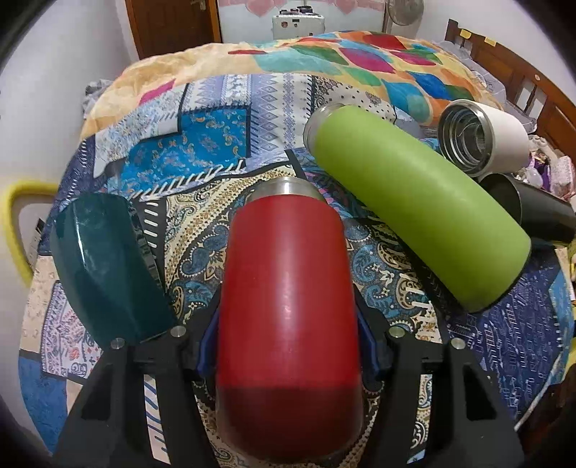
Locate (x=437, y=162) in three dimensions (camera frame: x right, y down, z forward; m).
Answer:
(0.089, -0.041, 0.106)

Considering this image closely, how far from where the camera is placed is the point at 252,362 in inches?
2.45

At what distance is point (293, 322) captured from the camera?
0.07 meters

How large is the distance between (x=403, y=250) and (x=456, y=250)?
45 millimetres

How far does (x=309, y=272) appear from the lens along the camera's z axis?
8.1 cm

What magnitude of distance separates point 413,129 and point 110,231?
1.926ft

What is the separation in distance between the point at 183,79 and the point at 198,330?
452mm

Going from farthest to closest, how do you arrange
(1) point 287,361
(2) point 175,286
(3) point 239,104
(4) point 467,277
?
(3) point 239,104 → (2) point 175,286 → (4) point 467,277 → (1) point 287,361

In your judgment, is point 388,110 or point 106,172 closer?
point 106,172

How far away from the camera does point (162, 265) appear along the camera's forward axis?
0.456 ft

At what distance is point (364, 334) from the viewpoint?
0.257 feet

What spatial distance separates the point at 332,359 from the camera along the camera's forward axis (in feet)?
0.21

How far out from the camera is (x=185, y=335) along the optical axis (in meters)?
0.07

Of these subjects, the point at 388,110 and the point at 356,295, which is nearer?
the point at 356,295

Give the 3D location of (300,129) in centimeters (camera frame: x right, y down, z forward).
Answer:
(1.9, -17.1, 34.3)

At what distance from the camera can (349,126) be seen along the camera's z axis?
0.440ft

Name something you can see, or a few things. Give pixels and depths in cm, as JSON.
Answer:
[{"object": "patterned bedspread", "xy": [202, 158], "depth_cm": 31.5}]

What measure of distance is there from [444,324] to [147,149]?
439mm
